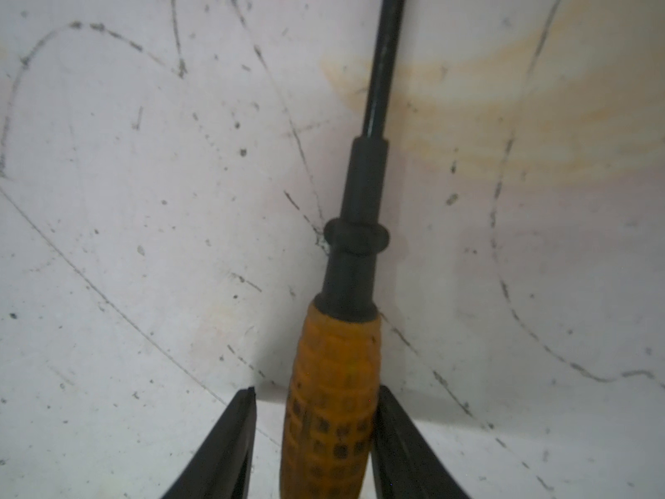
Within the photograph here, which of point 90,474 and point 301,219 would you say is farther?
point 90,474

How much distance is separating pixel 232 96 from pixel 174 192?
0.032 m

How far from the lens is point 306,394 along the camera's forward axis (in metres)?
0.073

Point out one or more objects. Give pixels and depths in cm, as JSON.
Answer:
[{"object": "screwdriver", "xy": [347, 277], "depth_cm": 7.1}, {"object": "table", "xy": [86, 216], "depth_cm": 8.5}]

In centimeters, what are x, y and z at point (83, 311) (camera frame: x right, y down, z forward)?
(-9.0, 2.1, 9.3)

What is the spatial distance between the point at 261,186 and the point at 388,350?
6.3 cm

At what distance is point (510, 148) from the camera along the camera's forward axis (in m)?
0.078

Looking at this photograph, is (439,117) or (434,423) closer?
(439,117)

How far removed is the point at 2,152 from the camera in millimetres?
80

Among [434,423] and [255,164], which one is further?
[434,423]

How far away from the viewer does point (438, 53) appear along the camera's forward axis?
7.3 centimetres

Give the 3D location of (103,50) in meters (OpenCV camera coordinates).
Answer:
(-0.065, -0.053, 0.073)

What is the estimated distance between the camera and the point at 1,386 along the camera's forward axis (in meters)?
0.103

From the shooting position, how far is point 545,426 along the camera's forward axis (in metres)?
0.099

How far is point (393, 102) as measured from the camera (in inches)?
2.97

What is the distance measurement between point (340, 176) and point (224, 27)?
0.158 ft

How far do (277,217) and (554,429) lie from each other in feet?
0.365

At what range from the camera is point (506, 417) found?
0.099m
